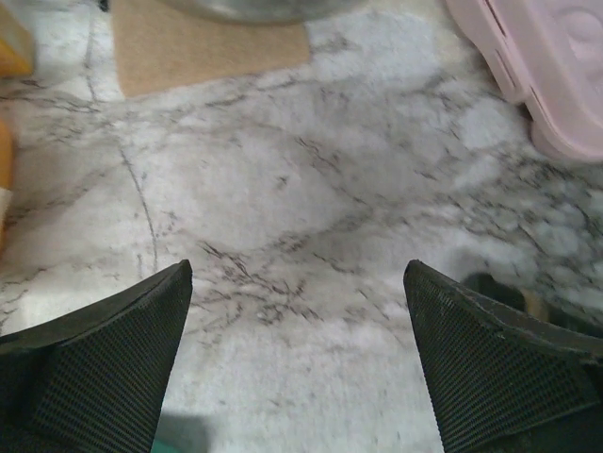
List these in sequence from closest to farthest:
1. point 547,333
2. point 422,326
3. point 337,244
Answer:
point 547,333, point 422,326, point 337,244

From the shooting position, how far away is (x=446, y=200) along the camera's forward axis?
262mm

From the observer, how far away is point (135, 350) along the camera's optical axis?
3.99 inches

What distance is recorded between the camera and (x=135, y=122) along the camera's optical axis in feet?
0.916

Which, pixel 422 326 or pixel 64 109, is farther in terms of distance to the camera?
pixel 64 109

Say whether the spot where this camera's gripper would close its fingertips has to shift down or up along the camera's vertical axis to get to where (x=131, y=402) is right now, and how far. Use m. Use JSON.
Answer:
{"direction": "down", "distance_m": 0.029}

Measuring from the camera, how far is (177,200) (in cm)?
26.3

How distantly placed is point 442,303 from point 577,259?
0.677 feet

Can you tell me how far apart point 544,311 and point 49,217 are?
326 mm

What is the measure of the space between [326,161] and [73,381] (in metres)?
0.220

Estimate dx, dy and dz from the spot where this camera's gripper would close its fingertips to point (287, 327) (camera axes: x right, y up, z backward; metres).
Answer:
(-0.004, -0.046, -0.091)

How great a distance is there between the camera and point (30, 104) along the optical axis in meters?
0.283

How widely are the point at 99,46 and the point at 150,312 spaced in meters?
0.281

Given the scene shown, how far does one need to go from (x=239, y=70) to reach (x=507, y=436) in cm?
28.3

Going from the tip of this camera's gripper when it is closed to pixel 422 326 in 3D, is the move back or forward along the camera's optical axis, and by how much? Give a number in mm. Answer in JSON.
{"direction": "back", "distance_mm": 22}

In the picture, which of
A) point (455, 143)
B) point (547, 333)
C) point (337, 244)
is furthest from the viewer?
point (455, 143)

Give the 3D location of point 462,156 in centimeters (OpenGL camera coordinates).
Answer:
(11.7, 5.3, -27.2)

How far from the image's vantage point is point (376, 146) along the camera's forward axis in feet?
0.897

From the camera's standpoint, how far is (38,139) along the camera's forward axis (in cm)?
27.5

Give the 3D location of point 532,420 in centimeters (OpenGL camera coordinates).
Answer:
(4.2, -3.5, -6.7)

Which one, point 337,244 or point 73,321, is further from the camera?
point 337,244

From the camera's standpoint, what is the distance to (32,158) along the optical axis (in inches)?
10.67

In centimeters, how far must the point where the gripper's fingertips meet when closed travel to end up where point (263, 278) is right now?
10.3

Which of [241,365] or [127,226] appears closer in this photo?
[241,365]

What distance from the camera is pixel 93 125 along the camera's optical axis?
0.913ft

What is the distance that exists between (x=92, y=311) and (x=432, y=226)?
218 millimetres

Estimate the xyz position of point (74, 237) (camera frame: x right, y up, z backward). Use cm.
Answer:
(-15.9, -0.6, -25.5)
